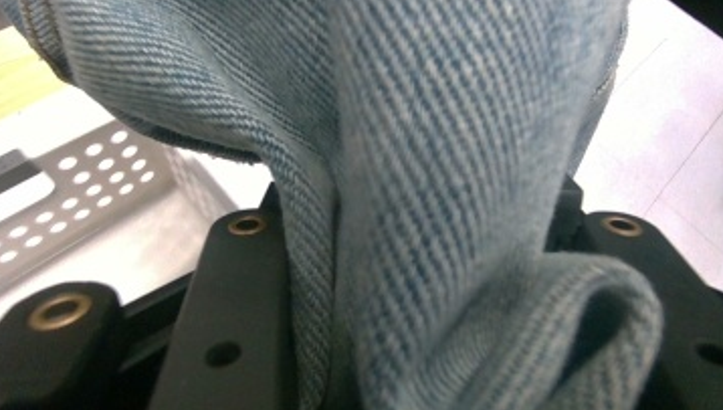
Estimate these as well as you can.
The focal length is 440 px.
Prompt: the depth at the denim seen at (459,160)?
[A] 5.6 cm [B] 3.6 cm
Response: A

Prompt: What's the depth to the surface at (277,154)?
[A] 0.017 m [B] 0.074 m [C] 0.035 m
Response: B

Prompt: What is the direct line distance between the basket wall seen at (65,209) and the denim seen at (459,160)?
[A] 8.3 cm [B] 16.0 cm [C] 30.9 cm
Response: C

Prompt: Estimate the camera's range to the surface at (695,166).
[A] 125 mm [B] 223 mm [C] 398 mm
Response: C

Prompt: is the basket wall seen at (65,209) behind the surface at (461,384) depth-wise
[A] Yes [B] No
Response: A

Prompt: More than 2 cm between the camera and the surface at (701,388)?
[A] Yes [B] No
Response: A

